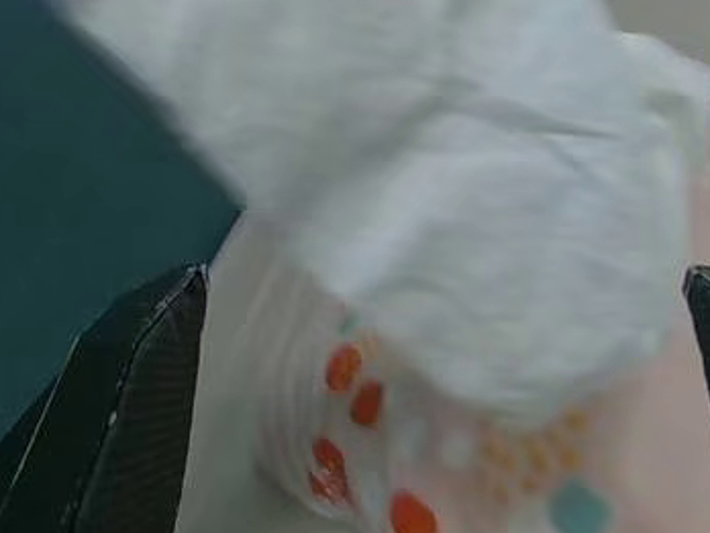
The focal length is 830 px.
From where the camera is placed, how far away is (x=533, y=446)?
36.0 cm

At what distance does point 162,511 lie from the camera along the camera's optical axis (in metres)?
0.09

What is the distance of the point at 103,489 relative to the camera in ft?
0.25

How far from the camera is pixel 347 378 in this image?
19.61 inches

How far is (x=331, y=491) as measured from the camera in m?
0.47

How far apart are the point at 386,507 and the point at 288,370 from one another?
16.9 centimetres

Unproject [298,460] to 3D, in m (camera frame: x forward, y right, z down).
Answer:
(0.511, -0.034, 0.116)

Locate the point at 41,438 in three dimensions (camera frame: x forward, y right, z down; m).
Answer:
(0.079, -0.029, 0.016)

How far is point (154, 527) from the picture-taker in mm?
90

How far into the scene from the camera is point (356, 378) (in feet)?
1.61

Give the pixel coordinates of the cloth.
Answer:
(335, 72)

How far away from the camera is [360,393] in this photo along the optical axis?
1.574 ft

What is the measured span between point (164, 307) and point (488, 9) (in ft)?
0.29
